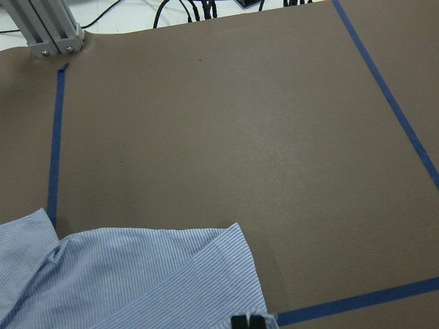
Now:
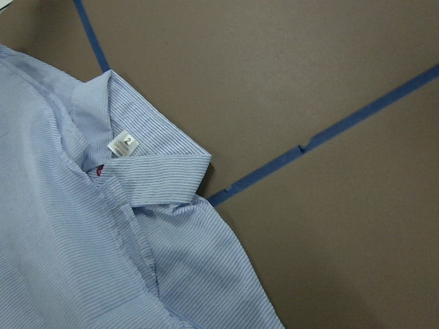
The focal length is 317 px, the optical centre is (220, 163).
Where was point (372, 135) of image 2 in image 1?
out of view
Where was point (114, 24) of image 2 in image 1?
[85, 120]
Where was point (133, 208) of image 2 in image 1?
out of view
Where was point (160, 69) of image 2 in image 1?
[105, 188]
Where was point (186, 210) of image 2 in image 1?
out of view
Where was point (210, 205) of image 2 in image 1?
out of view
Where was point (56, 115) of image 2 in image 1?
out of view
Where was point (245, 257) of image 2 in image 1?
out of view
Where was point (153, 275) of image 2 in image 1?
out of view
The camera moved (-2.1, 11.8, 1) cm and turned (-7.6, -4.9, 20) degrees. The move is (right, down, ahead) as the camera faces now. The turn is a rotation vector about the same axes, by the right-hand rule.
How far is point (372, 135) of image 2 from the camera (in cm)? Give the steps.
Same point in image 1: out of view, so can't triangulate
Depth ~ 25.9 cm
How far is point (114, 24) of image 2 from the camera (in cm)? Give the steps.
Same point in image 1: (85, 120)
Lens distortion: small
Without the rotation = (85, 120) rotated by (7.6, 4.9, -20) degrees = (100, 123)
Parallax in y = 123 - 24 = 99 px
Pixels from centre = 123 - 163 = -40 px
Depth = (focal length * move down - pixels from centre * move ahead) / parallax = (317 * 11.8 - (-40) * 1) / 99 = (3740.6 - (-40)) / 99 = 3780.6 / 99 = 38.2 cm
